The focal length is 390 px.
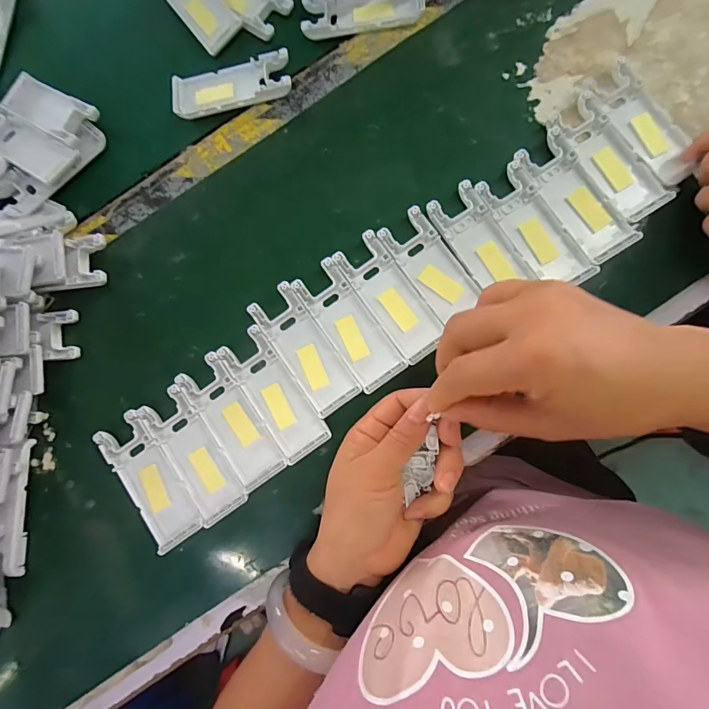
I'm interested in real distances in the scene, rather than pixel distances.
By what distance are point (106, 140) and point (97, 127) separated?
12 millimetres

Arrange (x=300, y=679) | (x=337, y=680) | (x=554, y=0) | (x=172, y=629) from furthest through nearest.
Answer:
(x=554, y=0)
(x=172, y=629)
(x=300, y=679)
(x=337, y=680)

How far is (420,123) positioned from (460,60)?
6.4cm

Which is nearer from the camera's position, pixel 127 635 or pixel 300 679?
pixel 300 679

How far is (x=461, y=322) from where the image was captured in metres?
0.210

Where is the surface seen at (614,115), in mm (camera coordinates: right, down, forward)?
(205, -189, 310)

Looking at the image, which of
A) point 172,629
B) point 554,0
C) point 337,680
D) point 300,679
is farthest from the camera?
point 554,0

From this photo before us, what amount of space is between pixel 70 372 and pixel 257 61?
31.3cm

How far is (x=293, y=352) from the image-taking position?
30.9 centimetres

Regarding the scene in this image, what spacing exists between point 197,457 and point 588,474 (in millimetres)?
449

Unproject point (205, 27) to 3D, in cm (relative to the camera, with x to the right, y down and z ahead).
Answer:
(-13.4, -29.5, 35.3)

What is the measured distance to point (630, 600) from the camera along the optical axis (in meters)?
0.166

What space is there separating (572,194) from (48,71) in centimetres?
47.2

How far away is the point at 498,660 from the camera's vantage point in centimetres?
17.7

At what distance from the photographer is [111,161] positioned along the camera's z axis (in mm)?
357

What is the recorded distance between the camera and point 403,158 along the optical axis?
323 mm

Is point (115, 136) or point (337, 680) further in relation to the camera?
point (115, 136)

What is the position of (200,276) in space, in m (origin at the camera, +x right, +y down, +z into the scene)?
(-0.129, -0.066, 0.330)

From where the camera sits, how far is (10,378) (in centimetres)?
29.1

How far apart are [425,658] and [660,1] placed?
1.644ft

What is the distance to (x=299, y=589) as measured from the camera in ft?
0.801

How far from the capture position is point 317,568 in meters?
0.237

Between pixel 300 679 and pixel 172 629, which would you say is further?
pixel 172 629
